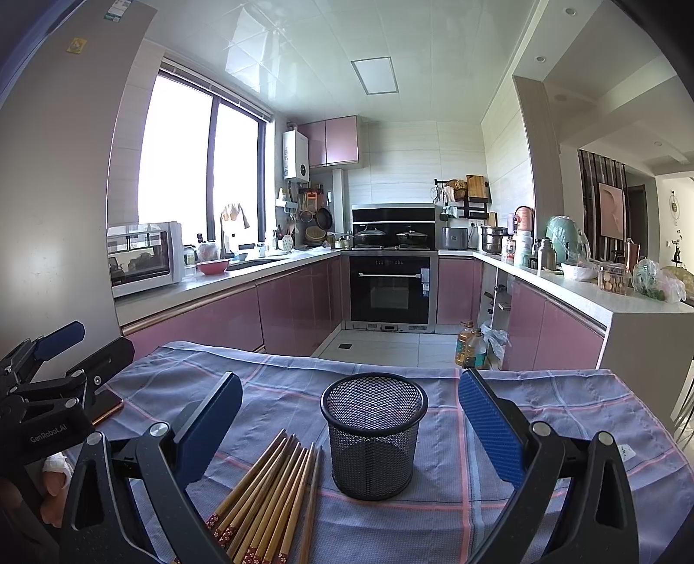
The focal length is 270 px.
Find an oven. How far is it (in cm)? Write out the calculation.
Pixel: (391, 295)
Edges: (348, 289), (435, 292)
Span in pixels = sqrt((435 - 348)**2 + (292 - 289)**2) = 87 px
Actual span ~ 81.7 cm
Distance = focal length * actual span / span in pixels = 270 * 81.7 / 87 = 253.6 cm
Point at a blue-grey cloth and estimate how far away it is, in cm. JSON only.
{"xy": [542, 404], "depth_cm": 28.2}
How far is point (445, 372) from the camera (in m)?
0.39
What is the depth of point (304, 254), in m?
2.01
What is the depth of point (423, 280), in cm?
233.6
